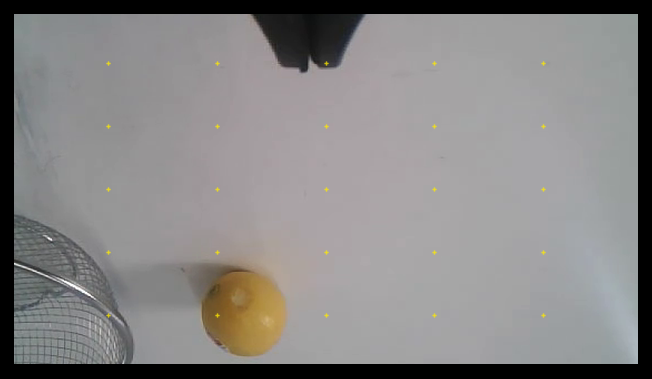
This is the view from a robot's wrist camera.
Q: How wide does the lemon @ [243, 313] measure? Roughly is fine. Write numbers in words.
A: six centimetres
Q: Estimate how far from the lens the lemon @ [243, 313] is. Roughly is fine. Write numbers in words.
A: thirty-six centimetres
